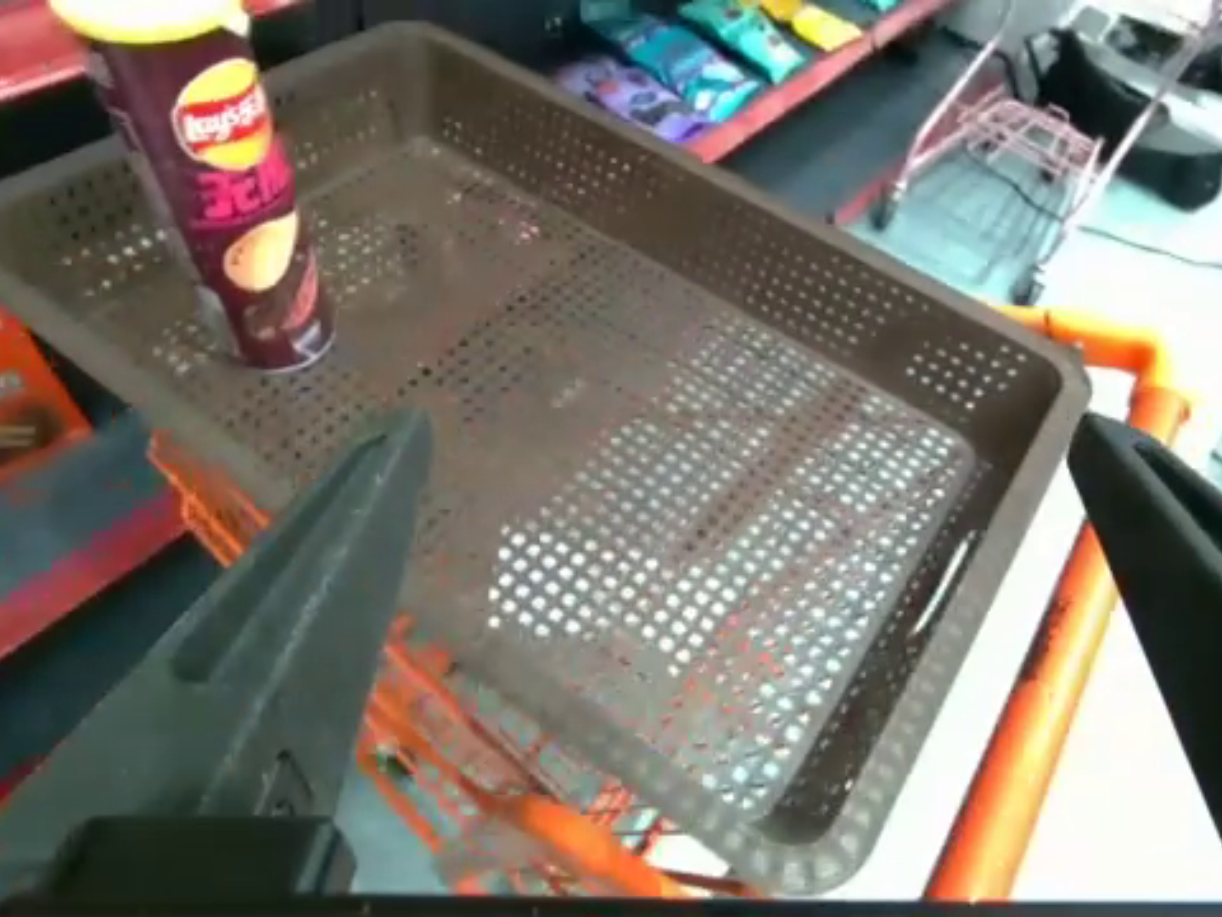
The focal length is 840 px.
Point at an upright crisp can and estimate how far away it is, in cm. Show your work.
Location: (220, 192)
Endpoints: (149, 197), (275, 135)
Span in the image = sqrt((275 - 149)^2 + (197 - 135)^2) = 140 px
Physical span ≈ 5.9 cm
Distance = focal length * physical span / span in the image = 840 * 5.9 / 140 = 35.4 cm
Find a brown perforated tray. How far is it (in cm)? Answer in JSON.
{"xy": [653, 306], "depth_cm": 52.9}
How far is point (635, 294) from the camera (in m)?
0.53
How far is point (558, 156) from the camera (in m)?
0.55
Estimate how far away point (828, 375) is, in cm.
52.1
